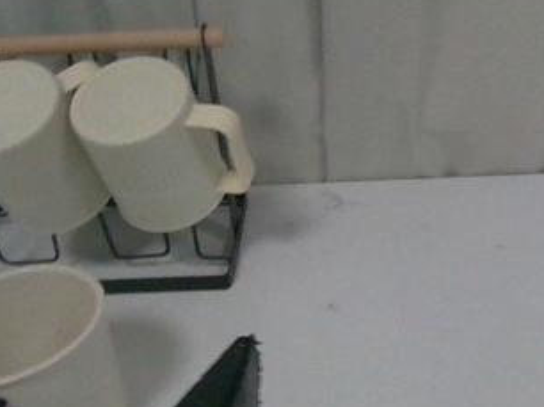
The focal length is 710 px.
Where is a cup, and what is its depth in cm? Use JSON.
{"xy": [18, 352], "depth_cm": 40.3}
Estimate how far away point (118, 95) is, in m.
0.434
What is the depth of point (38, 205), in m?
0.461
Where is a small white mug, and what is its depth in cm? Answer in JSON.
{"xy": [2, 121], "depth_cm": 42.2}
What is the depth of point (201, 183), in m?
0.471
